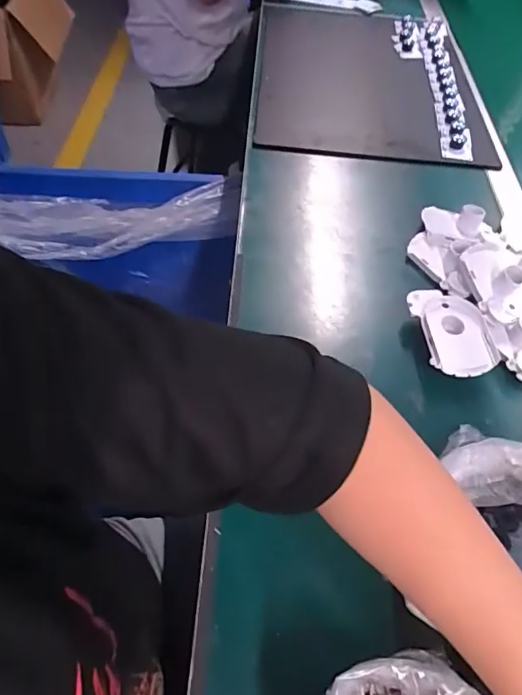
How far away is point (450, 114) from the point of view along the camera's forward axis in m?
0.742

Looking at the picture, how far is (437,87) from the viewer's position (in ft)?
2.587

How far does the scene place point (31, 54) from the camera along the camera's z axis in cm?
154.1

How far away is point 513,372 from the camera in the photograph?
18.93 inches

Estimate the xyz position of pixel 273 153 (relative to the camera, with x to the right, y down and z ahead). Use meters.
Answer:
(0.017, -0.274, 0.684)

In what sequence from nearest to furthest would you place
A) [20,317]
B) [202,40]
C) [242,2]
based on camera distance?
1. [20,317]
2. [242,2]
3. [202,40]

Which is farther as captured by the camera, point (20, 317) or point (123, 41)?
point (123, 41)

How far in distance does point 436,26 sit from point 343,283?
665 millimetres

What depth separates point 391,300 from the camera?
1.792 ft

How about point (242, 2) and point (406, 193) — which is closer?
point (406, 193)

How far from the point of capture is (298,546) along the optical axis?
382mm

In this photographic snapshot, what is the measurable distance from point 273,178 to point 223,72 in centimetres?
55.5

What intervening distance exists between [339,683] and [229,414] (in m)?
0.150

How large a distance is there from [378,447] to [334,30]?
95.7 cm

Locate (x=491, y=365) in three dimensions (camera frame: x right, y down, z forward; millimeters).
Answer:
(223, 17, 468)

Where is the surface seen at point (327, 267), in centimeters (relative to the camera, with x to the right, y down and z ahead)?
(7.8, -9.3, 56.6)

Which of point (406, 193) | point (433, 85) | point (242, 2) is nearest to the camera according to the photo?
point (406, 193)

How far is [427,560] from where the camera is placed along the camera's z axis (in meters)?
0.265

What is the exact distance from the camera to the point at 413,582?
26.7 centimetres

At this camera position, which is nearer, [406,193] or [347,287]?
[347,287]

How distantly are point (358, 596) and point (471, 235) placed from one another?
0.430 m

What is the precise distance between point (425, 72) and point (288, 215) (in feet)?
1.515

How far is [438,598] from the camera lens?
0.262 m
